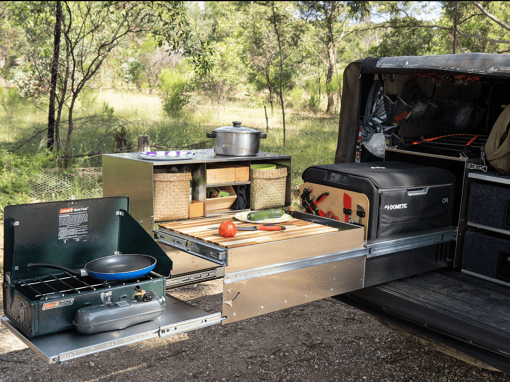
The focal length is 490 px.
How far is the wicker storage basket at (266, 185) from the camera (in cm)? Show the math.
Opposite edges: (269, 167), (269, 208)
Real size ≈ 31.8 cm
Size in pixels = 208 - 167 = 41 px
Depth = focal length · real size / size in pixels = 490 · 31.8 / 41 = 380.0 cm
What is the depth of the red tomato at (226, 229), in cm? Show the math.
Opposite edges: (218, 229), (237, 229)
Real size ≈ 9.9 cm
Size in pixels = 237 - 218 = 19 px
Depth = focal length · real size / size in pixels = 490 · 9.9 / 19 = 255.3 cm
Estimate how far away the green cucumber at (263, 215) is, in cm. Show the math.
Opposite edges: (246, 217), (284, 211)
Real size ≈ 23.3 cm
Size in pixels = √((284 - 246)² + (217 - 211)²) = 38 px
Depth = focal length · real size / size in pixels = 490 · 23.3 / 38 = 300.4 cm
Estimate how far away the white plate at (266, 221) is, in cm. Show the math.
Opposite edges: (233, 216), (290, 219)
Real size ≈ 35.7 cm
Size in pixels = √((290 - 233)² + (219 - 216)²) = 57 px
Depth = focal length · real size / size in pixels = 490 · 35.7 / 57 = 306.9 cm
